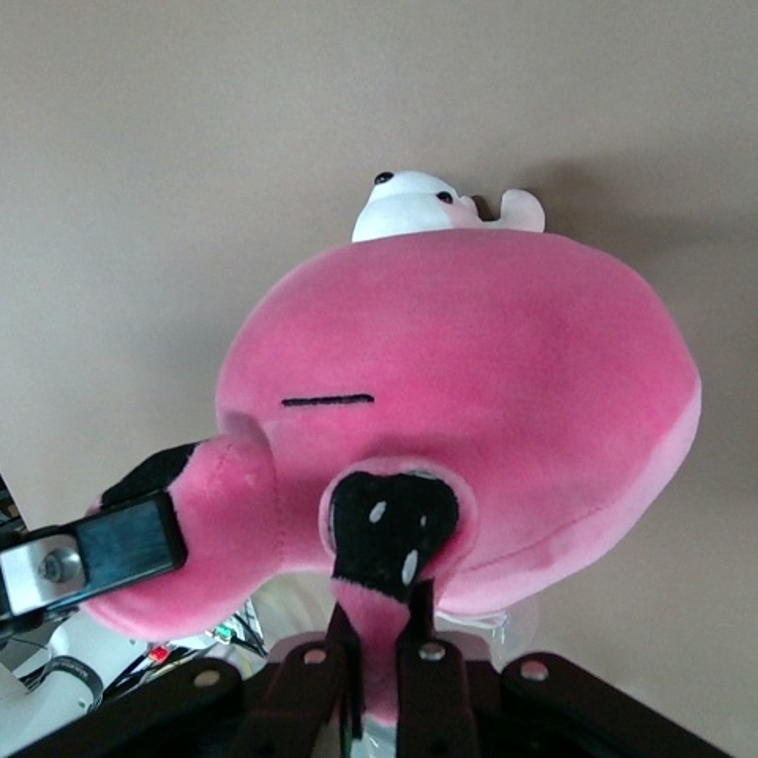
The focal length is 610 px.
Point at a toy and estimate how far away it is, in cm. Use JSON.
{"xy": [458, 406], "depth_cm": 16.6}
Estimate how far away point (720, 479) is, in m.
0.509
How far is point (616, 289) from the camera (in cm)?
20.1
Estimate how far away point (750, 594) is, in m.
0.539
